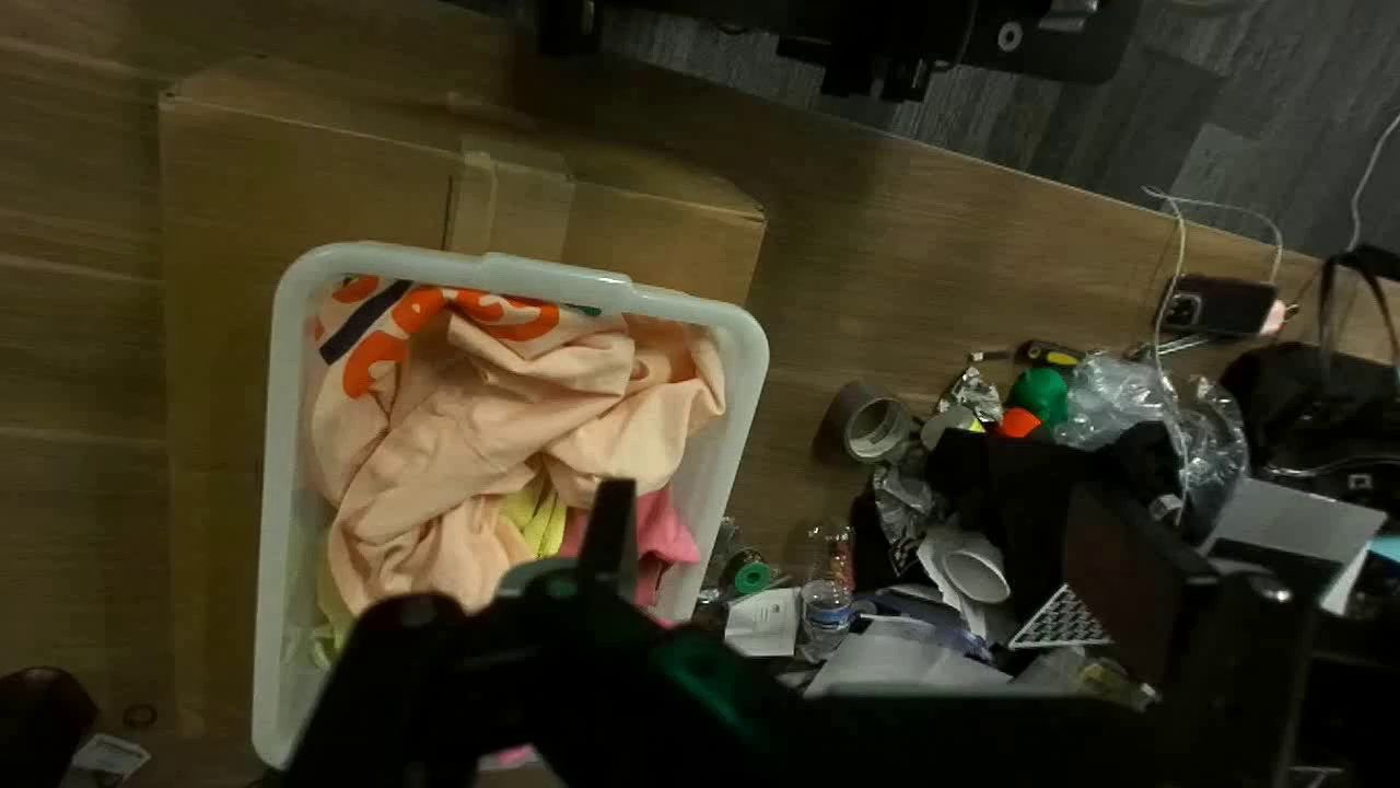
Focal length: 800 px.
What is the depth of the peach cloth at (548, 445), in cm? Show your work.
True span ≈ 21.3 cm
Edges: (312, 445), (684, 445)
Span in the image = 684 − 312 = 372 px
Distance = focal length × true span ÷ span in the image = 800 × 21.3 ÷ 372 = 45.8 cm
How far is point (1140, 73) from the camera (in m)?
1.68
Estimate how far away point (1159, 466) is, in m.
0.96
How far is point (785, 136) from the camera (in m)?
0.80
